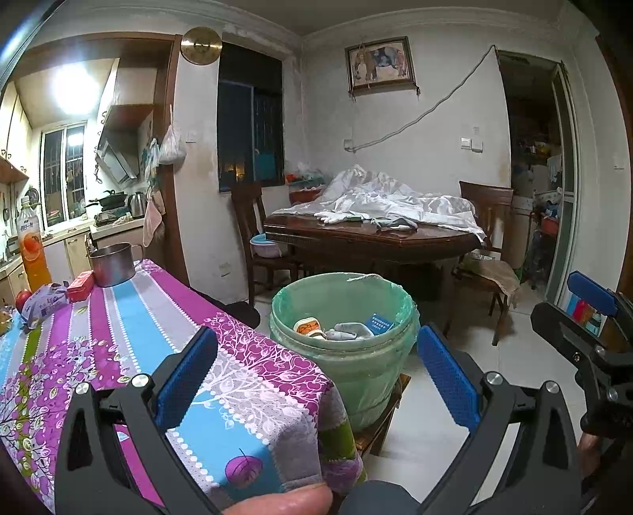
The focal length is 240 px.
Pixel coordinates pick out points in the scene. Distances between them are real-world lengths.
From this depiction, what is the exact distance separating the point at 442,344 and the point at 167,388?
105mm

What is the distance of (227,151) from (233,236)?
26.90 inches

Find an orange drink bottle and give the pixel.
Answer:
(31, 245)

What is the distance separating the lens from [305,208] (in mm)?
1395

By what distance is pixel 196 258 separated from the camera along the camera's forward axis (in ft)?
5.053

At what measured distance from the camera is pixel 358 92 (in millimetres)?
1743

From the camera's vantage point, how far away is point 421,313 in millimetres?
1612

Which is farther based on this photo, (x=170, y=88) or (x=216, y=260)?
(x=216, y=260)

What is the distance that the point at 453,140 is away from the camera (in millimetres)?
1449

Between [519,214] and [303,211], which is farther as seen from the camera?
[519,214]

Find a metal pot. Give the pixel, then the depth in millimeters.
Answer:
(112,264), 464 millimeters

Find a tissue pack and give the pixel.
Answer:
(44, 303)

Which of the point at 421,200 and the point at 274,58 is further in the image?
the point at 274,58

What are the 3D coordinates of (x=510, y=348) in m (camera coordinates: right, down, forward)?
(1.204, 0.543, 1.099)

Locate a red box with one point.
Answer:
(80, 281)

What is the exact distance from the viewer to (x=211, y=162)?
1.499 m

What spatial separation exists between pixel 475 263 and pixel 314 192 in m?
1.400

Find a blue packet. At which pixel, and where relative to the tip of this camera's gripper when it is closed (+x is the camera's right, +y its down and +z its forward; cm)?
[379, 322], offset (12.4, 8.8, 34.5)

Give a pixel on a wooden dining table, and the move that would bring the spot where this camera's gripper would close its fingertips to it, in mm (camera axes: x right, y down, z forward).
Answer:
[372, 237], offset (174, -113, 637)

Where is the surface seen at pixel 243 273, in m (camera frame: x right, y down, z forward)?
(-0.608, 0.095, 1.913)

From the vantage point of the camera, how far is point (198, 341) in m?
0.089

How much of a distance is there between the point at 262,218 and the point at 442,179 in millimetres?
1452

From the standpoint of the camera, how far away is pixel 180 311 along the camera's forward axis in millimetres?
382
